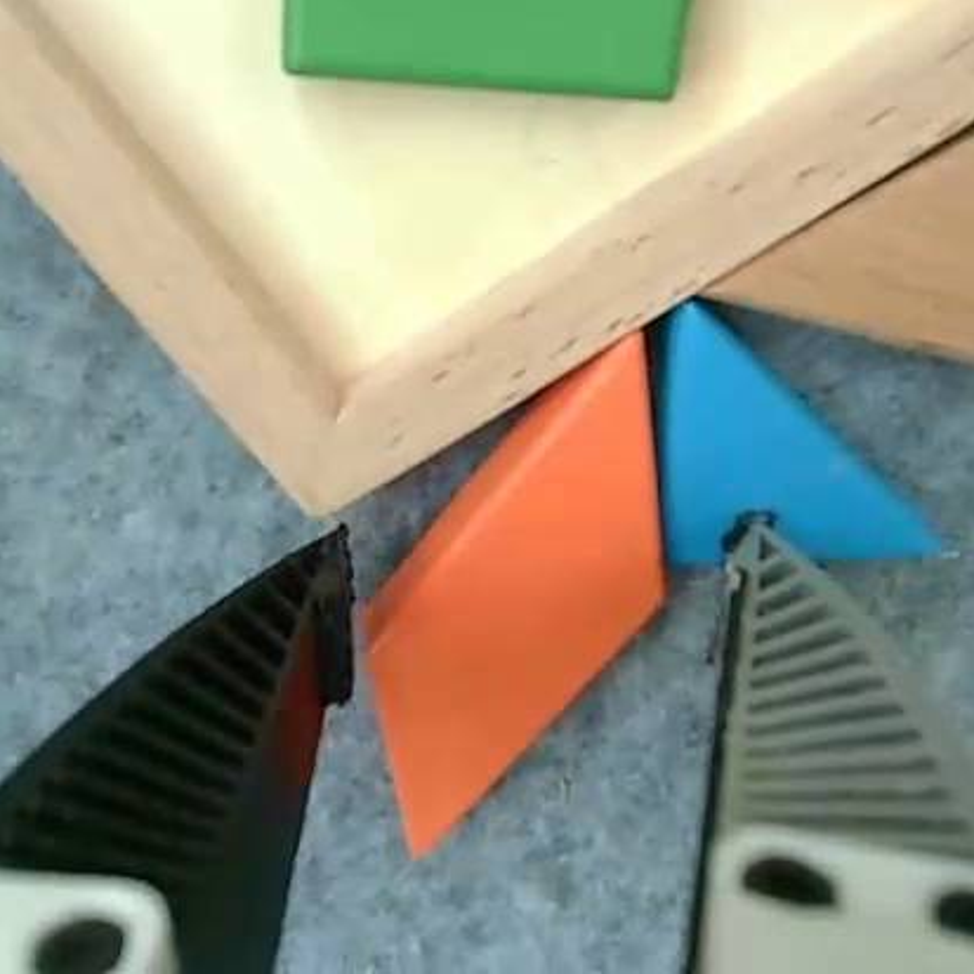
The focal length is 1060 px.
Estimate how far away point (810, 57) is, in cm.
9.9
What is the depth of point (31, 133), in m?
0.095
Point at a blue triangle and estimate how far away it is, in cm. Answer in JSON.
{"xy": [755, 468], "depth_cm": 11.6}
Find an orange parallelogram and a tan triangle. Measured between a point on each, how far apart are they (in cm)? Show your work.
Orange parallelogram: at (522, 586), depth ≈ 11.6 cm
Tan triangle: at (932, 267), depth ≈ 10.6 cm
Gap in the image plane ≈ 5.2 cm
Depth gap = 11.6 - 10.6 = 1.0 cm
Distance = sqrt(gap in the image plane^2 + depth gap^2) = sqrt(5.2^2 + 1.0^2) = 5.3 cm
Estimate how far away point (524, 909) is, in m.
0.153
